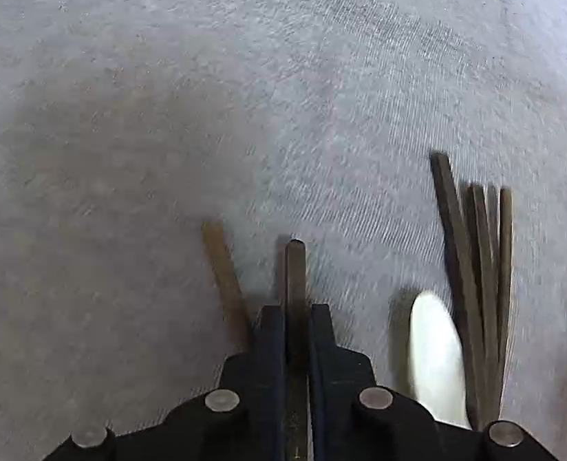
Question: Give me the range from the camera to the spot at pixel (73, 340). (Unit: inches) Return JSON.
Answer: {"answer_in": 4.1}

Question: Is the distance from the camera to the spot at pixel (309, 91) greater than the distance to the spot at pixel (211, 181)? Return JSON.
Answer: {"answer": true}

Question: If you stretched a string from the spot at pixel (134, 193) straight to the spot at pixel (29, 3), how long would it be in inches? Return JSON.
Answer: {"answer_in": 4.0}

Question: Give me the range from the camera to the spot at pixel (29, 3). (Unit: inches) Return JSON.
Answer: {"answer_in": 5.2}

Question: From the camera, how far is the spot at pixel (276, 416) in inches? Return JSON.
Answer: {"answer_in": 2.9}

